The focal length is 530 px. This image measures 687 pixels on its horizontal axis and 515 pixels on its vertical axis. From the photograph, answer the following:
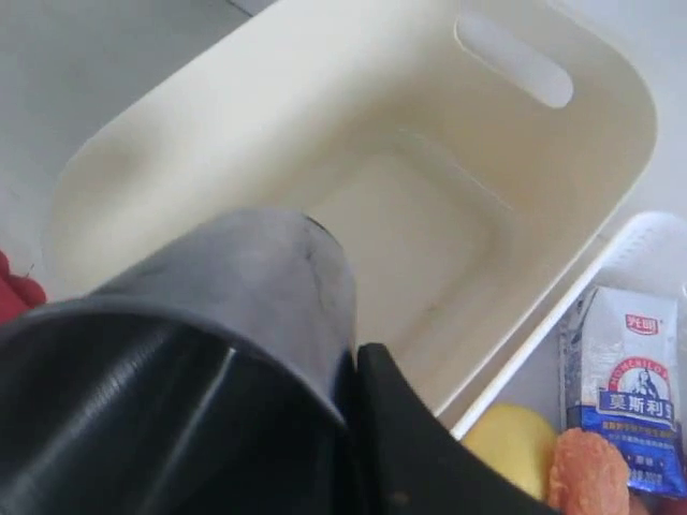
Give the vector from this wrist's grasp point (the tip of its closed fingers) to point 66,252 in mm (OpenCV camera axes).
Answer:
(-113, -27, 96)

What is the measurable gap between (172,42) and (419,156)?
8.74 inches

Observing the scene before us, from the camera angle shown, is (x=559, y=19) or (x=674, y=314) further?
(x=674, y=314)

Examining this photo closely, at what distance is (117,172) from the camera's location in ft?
0.772

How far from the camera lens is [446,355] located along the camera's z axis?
0.321m

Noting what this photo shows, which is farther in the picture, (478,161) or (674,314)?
(478,161)

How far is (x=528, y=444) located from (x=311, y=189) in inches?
8.09

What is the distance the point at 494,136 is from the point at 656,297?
0.420 ft

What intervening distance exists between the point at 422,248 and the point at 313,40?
149 mm

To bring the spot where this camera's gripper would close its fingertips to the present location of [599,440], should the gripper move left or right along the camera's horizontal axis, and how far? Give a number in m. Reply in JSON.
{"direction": "right", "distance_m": 0.115}

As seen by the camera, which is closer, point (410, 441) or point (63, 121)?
point (410, 441)

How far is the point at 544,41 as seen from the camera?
254mm

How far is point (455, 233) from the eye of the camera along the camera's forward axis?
1.161ft

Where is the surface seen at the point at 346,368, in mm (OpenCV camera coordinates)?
(1, 25, 101)

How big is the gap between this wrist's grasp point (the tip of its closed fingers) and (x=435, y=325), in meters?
0.217

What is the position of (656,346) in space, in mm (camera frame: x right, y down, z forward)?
(162, 57, 276)

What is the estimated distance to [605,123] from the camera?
0.252 metres

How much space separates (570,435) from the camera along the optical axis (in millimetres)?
247

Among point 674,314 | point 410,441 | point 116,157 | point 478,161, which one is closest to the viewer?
point 410,441

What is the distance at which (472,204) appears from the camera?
1.187 ft

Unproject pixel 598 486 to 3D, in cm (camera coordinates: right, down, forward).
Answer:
(11.1, 10.8, 23.1)

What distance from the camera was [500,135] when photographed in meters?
0.325

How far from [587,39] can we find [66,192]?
23.5cm

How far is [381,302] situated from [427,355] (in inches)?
1.70

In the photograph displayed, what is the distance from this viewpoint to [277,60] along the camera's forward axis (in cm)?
27.0

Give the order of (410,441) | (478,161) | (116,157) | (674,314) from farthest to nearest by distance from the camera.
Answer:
(478,161), (674,314), (116,157), (410,441)

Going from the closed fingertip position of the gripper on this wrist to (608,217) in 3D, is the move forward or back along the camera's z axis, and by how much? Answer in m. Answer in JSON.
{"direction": "forward", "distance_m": 0.084}
